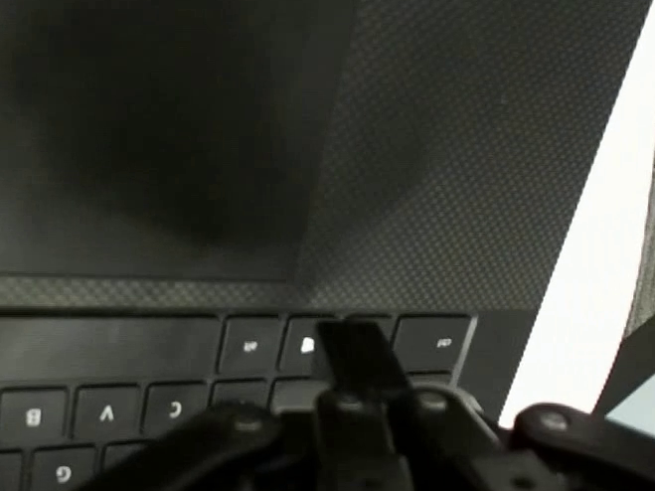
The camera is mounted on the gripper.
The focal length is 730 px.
The distance between the lens and pixel [11, 248] is 15.5 centimetres.
The estimated depth of pixel [284, 274] from the camera is 19.7 centimetres.
Measured from the camera, pixel [277, 141] is 18.2 centimetres away.
As the crow flies, pixel [284, 274] to pixel [465, 80] is 7.1 centimetres.
